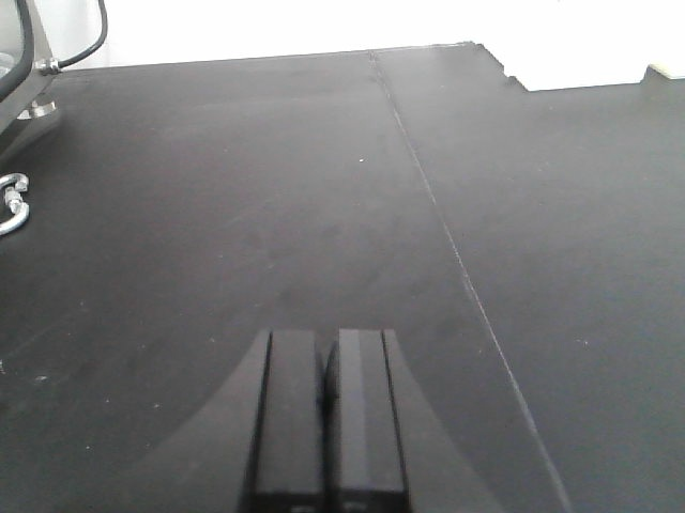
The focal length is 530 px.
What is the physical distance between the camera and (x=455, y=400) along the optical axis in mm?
267

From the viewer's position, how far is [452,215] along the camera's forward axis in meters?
0.406

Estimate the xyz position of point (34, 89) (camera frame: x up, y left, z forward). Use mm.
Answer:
(160, 329, 593)

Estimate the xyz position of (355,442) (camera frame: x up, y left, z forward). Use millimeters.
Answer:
(-32, -4, 80)

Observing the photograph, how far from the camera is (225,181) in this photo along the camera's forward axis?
474 mm

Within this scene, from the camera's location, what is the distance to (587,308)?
0.316 m

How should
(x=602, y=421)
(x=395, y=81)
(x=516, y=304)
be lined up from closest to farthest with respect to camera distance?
(x=602, y=421) < (x=516, y=304) < (x=395, y=81)

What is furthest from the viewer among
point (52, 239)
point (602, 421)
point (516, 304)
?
point (52, 239)

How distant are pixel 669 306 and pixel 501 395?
0.129m

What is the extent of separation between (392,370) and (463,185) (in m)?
0.363

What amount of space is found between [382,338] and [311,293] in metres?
0.236

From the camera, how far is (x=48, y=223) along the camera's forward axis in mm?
428

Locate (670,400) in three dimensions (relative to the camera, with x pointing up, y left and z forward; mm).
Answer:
(-83, -168, 262)

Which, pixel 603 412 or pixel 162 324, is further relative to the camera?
pixel 162 324

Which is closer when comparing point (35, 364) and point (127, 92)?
point (35, 364)

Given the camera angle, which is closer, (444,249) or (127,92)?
(444,249)

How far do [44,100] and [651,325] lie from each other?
64.8 cm

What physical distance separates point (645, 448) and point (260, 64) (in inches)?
25.19

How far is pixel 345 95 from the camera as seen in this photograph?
626 millimetres

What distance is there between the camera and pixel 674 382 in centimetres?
27.1

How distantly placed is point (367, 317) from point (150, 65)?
22.98 inches

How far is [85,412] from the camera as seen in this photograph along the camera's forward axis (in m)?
0.273

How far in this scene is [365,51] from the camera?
0.759 metres
